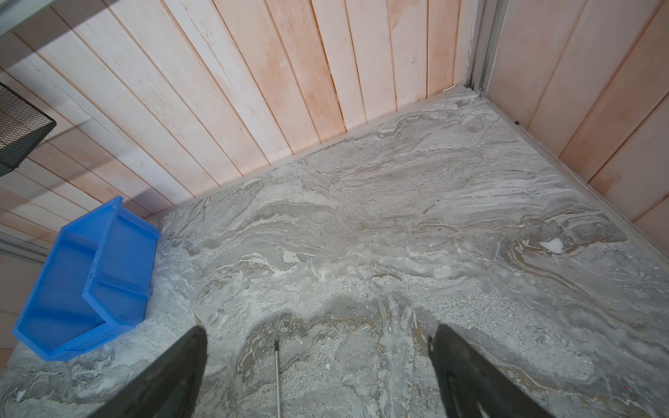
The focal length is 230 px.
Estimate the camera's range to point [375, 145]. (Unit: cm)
Roughly 46.7cm.
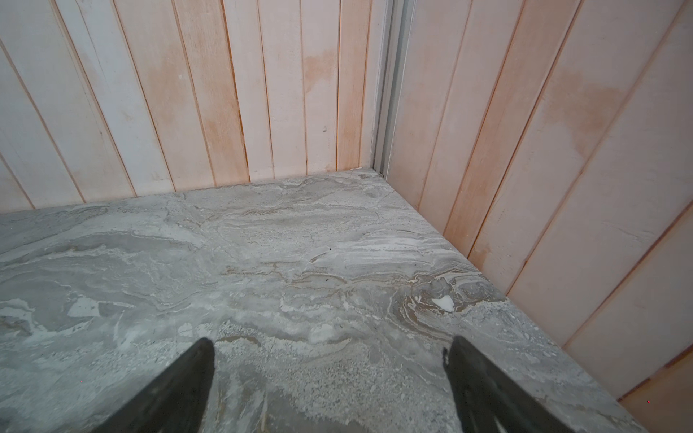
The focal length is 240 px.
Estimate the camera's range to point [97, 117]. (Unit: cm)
Roughly 37.5cm.
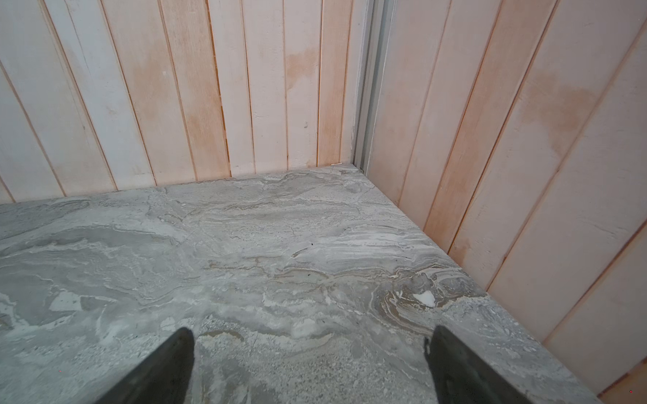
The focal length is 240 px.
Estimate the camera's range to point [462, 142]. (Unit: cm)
Roughly 34.5cm.
